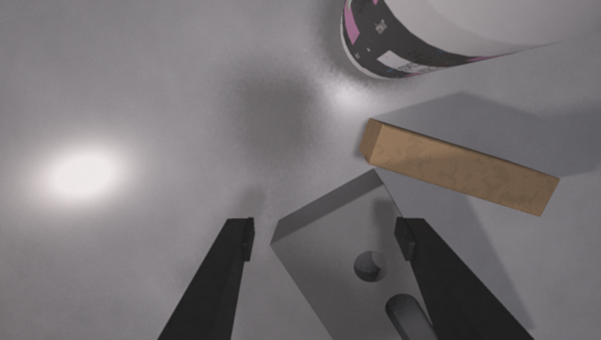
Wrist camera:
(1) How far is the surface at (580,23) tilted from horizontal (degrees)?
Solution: about 67°
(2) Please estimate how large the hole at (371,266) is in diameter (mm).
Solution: about 19 millimetres
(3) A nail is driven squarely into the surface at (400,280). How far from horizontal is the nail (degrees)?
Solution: about 90°
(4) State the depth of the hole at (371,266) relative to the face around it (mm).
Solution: about 9 millimetres
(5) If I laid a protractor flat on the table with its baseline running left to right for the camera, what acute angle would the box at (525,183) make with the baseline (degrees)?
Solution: about 17°
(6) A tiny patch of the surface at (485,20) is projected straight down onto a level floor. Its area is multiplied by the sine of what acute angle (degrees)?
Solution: about 23°
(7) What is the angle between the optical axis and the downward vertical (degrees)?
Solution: about 14°
